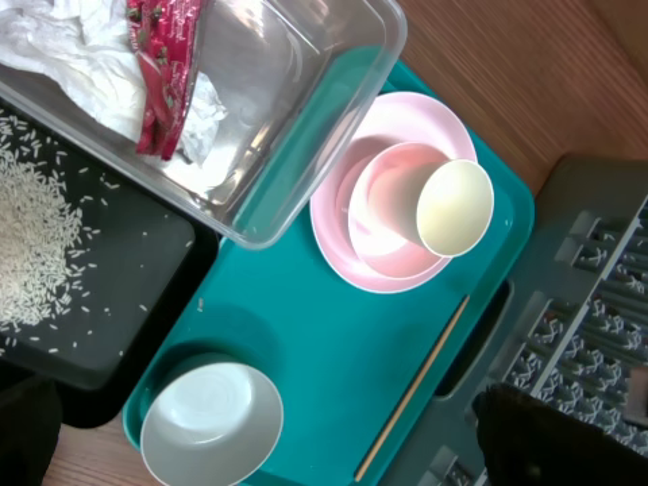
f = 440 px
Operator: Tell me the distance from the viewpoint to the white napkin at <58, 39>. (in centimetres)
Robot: Approx. 27.6 cm.
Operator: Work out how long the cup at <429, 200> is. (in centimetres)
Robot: Approx. 10.0 cm.
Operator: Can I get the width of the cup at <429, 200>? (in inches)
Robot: Approx. 2.5 in.
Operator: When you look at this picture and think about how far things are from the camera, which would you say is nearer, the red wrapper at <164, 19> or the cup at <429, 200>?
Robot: The red wrapper.
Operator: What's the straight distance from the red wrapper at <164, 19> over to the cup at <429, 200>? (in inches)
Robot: Approx. 8.9 in.
